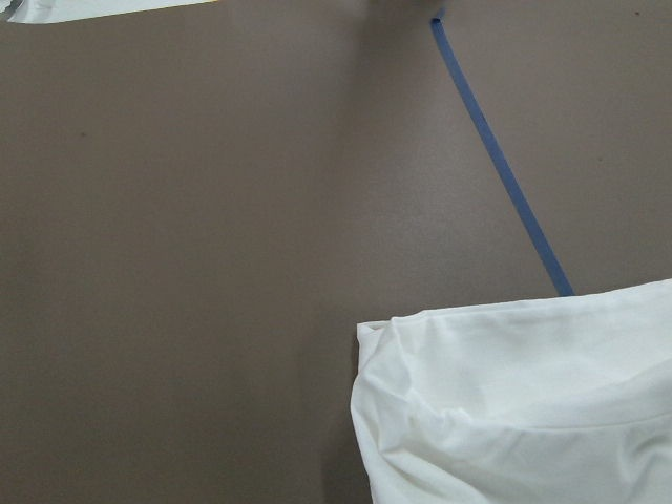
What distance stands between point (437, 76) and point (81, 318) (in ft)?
0.986

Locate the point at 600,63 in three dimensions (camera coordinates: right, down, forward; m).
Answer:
(0.213, -0.155, 0.393)

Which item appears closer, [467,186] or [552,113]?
[467,186]

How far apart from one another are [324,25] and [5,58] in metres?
0.242

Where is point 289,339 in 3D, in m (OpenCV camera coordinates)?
(-0.027, 0.049, 0.282)

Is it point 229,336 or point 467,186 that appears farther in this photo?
point 467,186

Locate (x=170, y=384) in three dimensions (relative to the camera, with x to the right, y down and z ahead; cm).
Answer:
(-9.1, 7.1, 26.8)

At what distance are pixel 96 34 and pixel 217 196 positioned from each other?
0.181 meters

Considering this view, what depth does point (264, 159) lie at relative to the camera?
0.335 meters

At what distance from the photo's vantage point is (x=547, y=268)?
0.311 metres

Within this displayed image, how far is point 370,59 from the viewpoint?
0.381 metres

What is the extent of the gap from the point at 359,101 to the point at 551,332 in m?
0.207

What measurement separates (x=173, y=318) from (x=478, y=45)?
0.313m

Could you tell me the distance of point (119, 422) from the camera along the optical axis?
0.258 meters

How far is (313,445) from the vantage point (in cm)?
25.8

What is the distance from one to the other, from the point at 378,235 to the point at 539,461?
0.156 metres

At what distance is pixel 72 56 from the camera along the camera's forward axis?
14.41 inches

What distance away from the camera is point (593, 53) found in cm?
39.8

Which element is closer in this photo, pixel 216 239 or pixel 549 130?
pixel 216 239

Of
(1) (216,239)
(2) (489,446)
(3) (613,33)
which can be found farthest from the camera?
(3) (613,33)

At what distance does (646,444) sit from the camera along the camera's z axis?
0.853 ft

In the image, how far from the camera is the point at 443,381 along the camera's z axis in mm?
272

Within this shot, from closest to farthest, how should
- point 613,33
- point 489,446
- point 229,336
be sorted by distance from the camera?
1. point 489,446
2. point 229,336
3. point 613,33
